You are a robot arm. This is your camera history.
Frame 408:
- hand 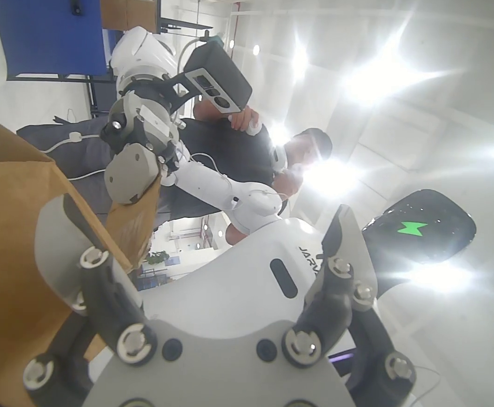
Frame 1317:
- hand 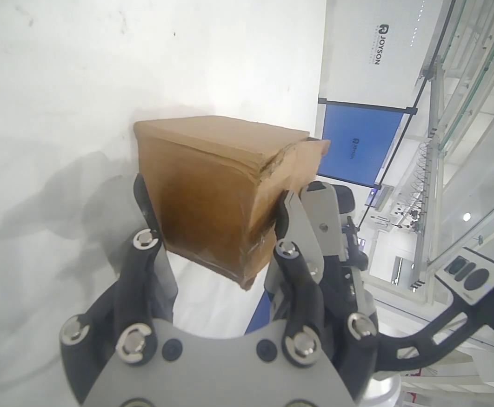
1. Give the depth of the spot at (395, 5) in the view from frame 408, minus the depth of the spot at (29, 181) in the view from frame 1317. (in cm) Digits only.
367.8
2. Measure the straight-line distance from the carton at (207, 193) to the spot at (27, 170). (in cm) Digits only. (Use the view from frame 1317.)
7.7
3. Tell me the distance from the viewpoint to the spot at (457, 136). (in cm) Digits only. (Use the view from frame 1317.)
467.2
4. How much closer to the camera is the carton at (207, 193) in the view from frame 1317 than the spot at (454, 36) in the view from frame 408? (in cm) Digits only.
314.6
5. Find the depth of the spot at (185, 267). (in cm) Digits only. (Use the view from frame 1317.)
21.7
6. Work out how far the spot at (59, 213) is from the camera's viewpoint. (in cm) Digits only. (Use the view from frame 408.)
7.8
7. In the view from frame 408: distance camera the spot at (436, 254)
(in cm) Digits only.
46.4
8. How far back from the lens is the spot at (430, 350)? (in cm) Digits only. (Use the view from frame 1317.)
16.7
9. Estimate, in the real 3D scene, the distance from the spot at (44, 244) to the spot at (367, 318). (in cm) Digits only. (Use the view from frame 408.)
11.9
